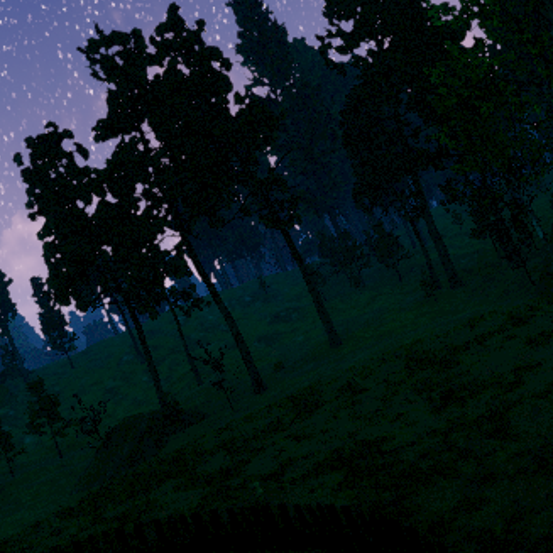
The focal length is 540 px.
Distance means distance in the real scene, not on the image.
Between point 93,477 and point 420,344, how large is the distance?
24558 millimetres

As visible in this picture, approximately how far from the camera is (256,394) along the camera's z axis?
48.9 meters

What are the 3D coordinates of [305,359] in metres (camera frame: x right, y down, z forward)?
(3.02, 8.61, 55.17)

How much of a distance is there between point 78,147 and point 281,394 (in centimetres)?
3128

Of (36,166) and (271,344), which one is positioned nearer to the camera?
(36,166)

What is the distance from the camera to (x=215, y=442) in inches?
1351

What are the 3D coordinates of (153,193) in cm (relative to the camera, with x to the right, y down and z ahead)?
(-1205, -803, 5488)

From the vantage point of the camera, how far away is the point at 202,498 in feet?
61.8

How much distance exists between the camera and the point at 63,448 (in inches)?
2520

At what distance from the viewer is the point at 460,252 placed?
238 ft

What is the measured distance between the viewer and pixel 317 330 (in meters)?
68.2

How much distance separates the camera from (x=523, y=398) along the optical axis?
17999 mm

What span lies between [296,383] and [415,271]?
120ft

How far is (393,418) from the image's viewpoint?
22745 millimetres

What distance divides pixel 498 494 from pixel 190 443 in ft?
93.4

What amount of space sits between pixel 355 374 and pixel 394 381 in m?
7.02

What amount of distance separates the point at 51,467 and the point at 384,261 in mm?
46849

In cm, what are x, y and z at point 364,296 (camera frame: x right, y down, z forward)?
(1199, 287, 7259)

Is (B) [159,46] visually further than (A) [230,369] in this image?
No

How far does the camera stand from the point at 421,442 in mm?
18260

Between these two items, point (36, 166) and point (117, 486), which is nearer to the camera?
point (117, 486)

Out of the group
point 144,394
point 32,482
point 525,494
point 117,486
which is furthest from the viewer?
point 144,394

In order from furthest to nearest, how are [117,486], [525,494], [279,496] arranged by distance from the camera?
[117,486]
[279,496]
[525,494]
